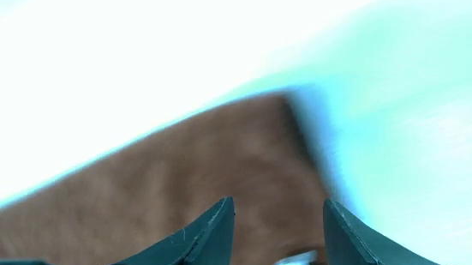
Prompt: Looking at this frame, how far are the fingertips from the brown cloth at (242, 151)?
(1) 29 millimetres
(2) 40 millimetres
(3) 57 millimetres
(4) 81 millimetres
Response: 4

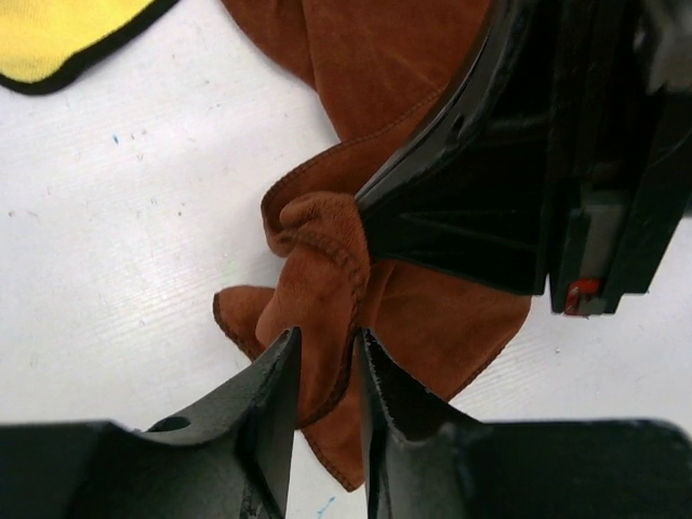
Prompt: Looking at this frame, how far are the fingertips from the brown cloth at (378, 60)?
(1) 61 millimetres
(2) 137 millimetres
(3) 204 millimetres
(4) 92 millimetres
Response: 3

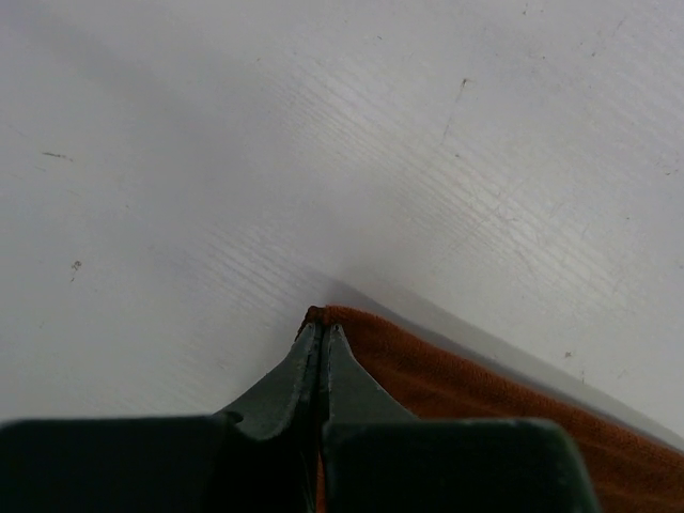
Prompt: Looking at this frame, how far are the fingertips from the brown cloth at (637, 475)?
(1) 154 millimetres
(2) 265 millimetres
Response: 1

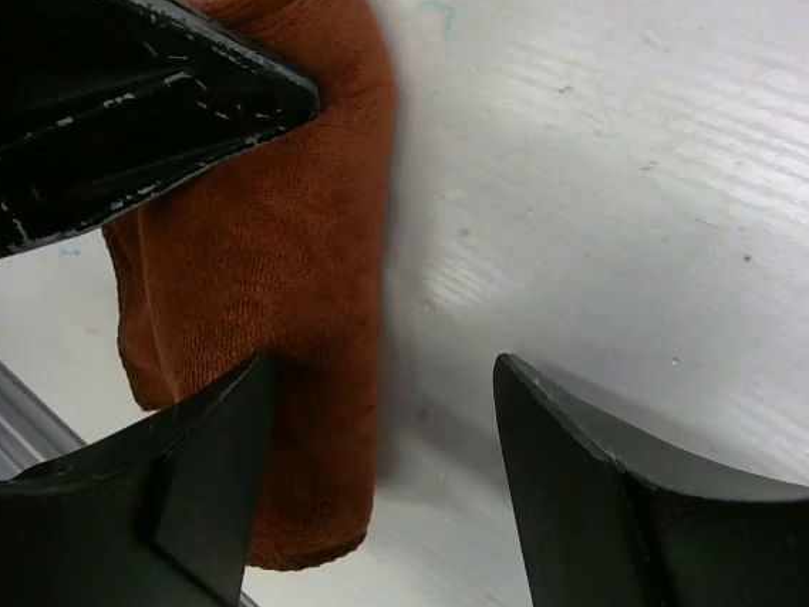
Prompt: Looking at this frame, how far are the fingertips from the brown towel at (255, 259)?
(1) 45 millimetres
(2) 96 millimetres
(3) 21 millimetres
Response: 1

